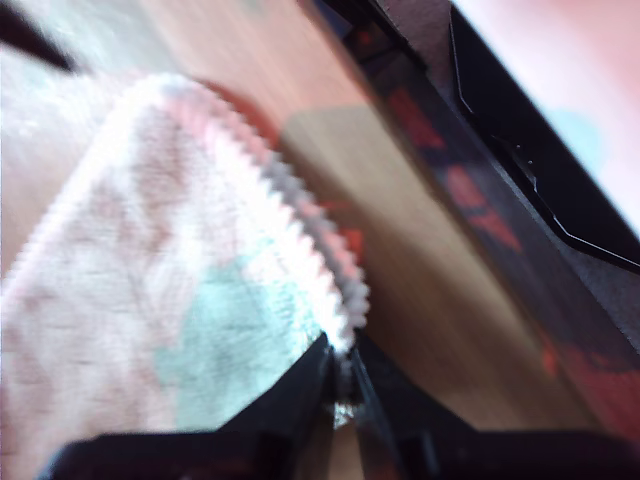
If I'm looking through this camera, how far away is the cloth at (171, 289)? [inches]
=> 6.4 in
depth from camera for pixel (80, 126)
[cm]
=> 19.0 cm
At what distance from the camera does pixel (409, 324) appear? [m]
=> 0.141 m
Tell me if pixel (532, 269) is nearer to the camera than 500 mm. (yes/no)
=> no
